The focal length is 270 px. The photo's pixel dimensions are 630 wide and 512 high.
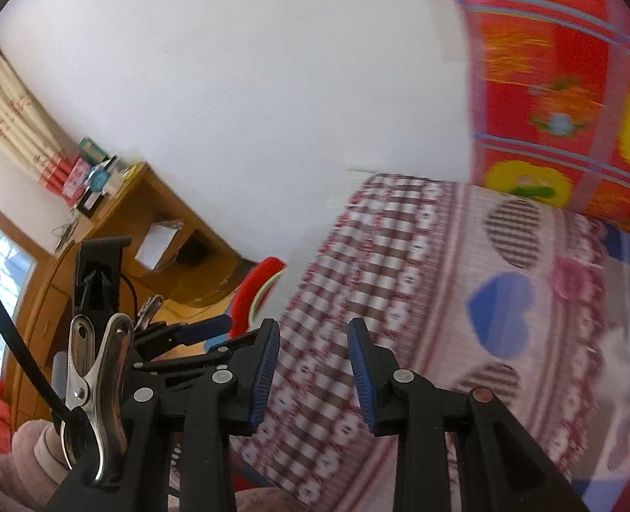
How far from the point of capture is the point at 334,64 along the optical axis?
23.6 centimetres

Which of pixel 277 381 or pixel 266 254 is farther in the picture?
pixel 266 254

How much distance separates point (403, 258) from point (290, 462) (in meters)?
0.240

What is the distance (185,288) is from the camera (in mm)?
1408

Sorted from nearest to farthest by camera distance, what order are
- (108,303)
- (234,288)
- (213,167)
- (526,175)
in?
(108,303), (526,175), (213,167), (234,288)

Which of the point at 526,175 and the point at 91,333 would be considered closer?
the point at 91,333

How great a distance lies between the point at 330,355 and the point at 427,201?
0.666ft

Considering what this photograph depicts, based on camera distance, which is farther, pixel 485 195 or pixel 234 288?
pixel 234 288

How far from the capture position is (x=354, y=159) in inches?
14.36

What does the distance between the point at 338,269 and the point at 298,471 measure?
0.222 metres

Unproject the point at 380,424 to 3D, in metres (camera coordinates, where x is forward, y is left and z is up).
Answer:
(0.066, -0.019, -0.050)

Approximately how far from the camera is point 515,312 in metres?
0.196

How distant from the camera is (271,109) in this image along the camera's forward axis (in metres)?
0.345

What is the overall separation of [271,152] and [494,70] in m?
0.378

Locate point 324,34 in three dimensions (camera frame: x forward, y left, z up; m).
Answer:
(0.204, -0.009, 0.228)

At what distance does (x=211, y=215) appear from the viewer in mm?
985

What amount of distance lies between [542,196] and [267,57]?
0.374 m

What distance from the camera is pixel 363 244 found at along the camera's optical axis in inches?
11.84

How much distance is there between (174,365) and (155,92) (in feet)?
1.788

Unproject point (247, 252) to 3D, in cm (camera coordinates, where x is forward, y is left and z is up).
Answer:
(119.0, 30.5, 1.7)

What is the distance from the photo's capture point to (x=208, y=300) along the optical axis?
4.438 ft

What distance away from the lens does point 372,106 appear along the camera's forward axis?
0.267m

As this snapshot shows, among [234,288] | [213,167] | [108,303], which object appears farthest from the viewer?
[234,288]
